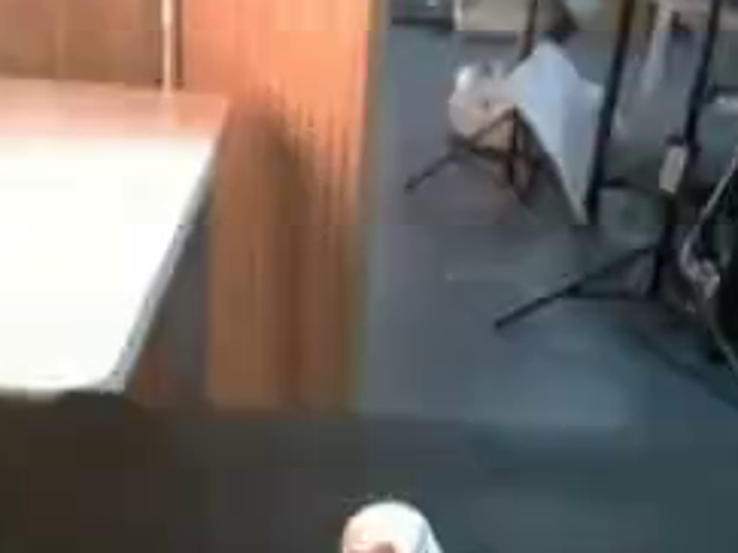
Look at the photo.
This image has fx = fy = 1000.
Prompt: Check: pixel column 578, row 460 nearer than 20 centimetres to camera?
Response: Nope

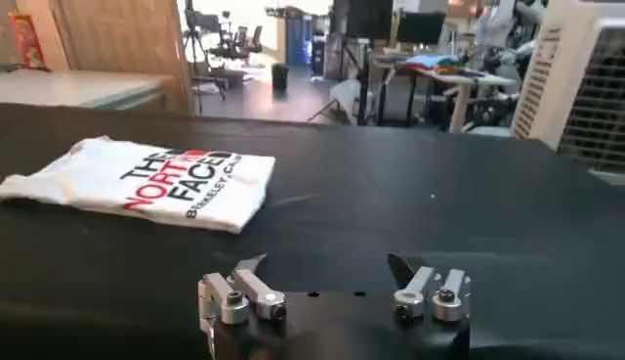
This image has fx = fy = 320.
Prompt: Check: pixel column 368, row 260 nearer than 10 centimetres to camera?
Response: Nope

